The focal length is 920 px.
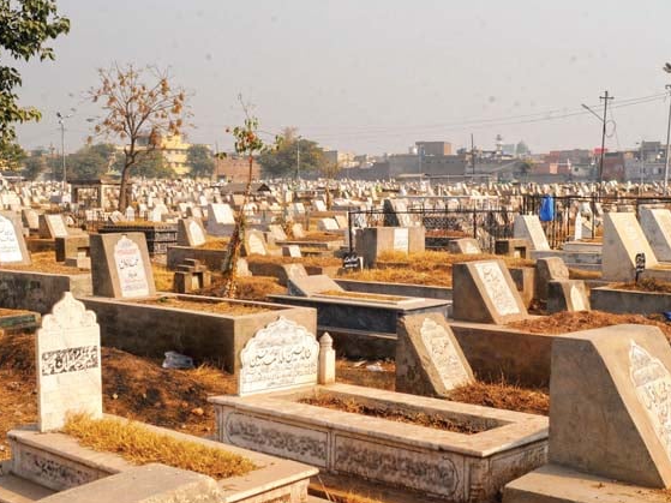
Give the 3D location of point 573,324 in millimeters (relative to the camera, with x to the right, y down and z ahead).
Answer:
(2661, 819, 10110)

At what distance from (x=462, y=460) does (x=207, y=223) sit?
88.2 ft

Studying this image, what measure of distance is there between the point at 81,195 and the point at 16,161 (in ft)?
42.7

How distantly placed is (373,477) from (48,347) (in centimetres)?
246

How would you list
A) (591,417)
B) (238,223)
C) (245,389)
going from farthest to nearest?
(238,223) > (245,389) > (591,417)

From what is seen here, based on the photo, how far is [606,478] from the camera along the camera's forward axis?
15.1ft

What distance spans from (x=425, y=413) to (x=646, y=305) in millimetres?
7025

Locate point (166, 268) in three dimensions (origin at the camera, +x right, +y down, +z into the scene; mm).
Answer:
(-4057, 407, 22242)

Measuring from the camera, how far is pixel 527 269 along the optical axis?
14760mm

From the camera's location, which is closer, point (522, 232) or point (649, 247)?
point (649, 247)

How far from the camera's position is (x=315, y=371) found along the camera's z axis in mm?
8049

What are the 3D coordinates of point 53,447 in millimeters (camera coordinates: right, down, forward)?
(-1807, 1256, 5956)

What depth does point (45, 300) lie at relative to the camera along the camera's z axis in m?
15.1

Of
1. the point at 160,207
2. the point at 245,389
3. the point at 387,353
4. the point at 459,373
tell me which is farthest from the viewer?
the point at 160,207

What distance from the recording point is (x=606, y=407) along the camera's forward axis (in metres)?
4.63

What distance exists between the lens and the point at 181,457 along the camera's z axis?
552 centimetres

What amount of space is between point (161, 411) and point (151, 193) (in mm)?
51801

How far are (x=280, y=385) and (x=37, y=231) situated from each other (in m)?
22.7

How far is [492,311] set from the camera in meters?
10.7

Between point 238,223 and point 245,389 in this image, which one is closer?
point 245,389

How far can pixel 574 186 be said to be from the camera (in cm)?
7217

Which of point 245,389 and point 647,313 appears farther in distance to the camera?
point 647,313

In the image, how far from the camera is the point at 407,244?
1931 cm
